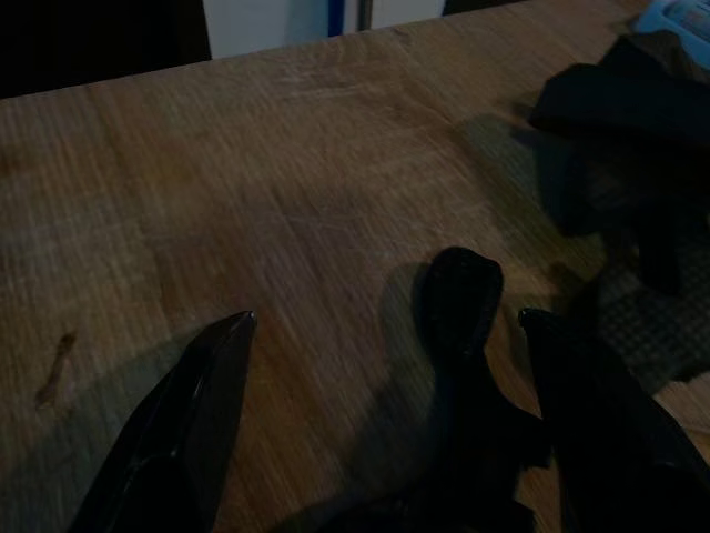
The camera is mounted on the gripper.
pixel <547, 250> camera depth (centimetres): 14.6
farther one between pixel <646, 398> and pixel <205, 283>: pixel <205, 283>
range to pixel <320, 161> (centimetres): 15.8
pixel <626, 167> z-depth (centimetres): 13.2
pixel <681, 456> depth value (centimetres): 6.4
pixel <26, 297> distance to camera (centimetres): 12.0
